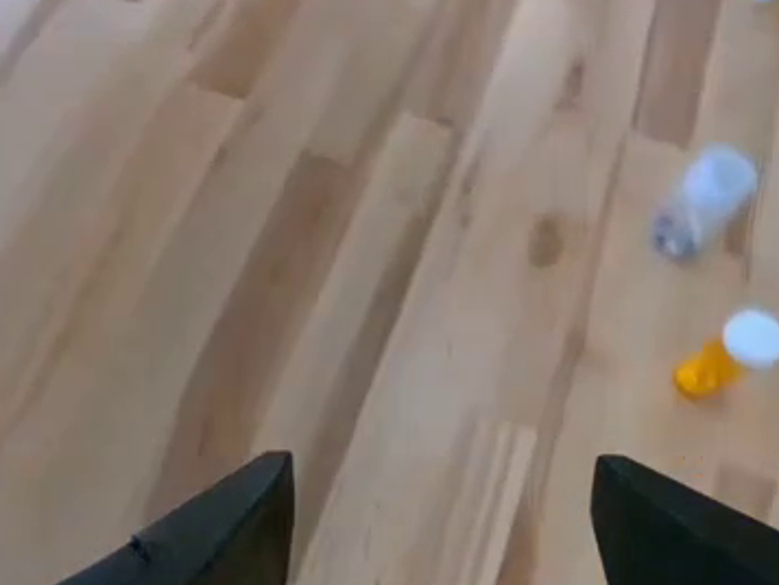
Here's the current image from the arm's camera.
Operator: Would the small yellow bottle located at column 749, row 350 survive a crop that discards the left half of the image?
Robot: yes
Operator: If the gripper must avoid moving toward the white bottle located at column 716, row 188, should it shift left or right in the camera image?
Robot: left
